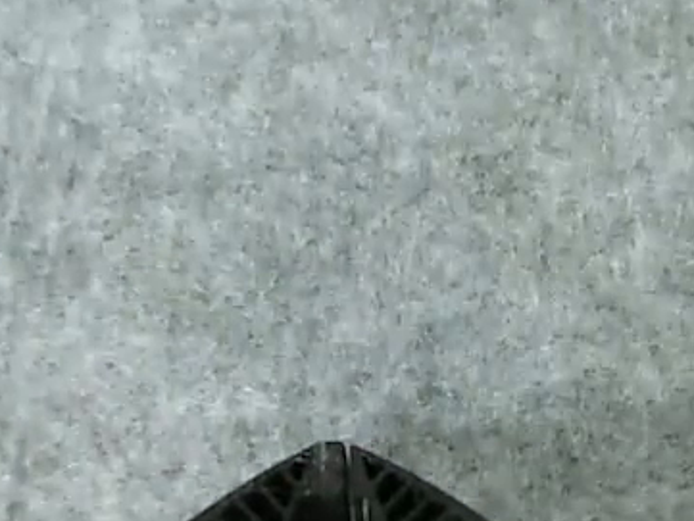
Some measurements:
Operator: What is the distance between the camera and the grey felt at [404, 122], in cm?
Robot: approximately 15.6 centimeters
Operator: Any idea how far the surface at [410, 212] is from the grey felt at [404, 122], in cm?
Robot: approximately 1.6 centimeters
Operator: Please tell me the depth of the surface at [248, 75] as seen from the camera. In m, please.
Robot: approximately 0.162 meters
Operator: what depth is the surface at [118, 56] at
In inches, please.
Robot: approximately 6.5 inches
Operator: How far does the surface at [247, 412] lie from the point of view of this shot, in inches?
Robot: approximately 6.0 inches
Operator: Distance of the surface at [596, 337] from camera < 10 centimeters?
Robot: nope
